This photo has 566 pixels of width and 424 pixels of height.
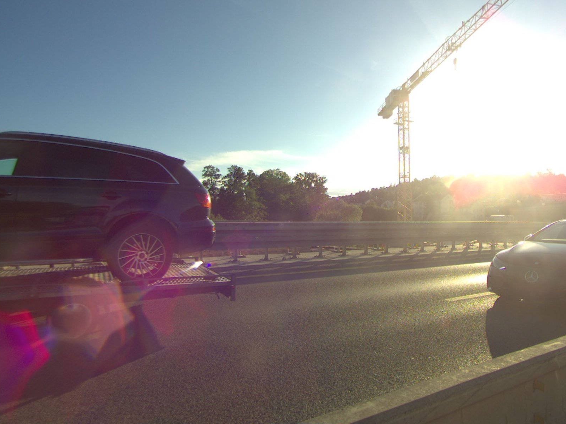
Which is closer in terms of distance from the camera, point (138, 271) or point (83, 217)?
point (83, 217)

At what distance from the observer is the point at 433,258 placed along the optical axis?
36.7 ft

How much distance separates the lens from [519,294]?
6401 mm

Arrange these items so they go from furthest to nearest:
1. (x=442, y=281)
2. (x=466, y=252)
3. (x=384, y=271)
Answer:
1. (x=466, y=252)
2. (x=384, y=271)
3. (x=442, y=281)

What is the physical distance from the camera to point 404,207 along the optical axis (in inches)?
2711

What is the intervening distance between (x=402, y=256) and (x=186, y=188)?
29.2 feet

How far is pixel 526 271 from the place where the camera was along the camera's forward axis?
20.1 feet

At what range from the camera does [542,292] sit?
20.5 ft

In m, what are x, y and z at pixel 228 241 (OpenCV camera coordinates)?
(-0.77, 0.41, 5.02)

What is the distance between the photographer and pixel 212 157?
5.15 metres

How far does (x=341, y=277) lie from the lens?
7884 mm

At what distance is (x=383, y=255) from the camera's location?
11.9 meters

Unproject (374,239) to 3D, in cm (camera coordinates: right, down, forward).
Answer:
(331, 96, 1245)

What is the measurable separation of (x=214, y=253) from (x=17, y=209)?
7.44 feet

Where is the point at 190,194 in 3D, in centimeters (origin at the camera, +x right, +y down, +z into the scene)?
(-126, -23, 479)

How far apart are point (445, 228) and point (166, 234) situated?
1275cm

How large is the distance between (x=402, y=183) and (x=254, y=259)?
65.3 metres

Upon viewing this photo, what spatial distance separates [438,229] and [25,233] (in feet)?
45.1

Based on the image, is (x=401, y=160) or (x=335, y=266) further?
(x=401, y=160)

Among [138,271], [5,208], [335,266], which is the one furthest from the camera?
[335,266]

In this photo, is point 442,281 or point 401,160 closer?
point 442,281

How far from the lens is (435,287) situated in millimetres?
6824

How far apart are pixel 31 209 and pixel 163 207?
137 centimetres
